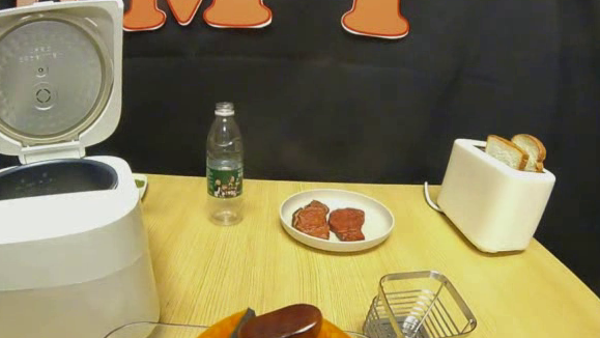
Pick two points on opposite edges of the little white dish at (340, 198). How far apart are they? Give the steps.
Physical size ≈ 19.9 cm
Edges: (280, 216), (394, 224)
Size in pixels = √((394 - 280)² + (224 - 216)²) = 114 px
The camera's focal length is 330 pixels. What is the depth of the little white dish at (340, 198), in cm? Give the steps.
Distance from the camera = focal length · physical size / size in pixels = 330 · 19.9 / 114 = 57.6 cm
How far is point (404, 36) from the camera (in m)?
0.642
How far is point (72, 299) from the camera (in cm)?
21.1
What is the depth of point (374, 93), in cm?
69.9
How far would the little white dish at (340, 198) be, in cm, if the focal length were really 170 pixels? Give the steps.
Distance from the camera = focal length · physical size / size in pixels = 170 · 19.9 / 114 = 29.7 cm
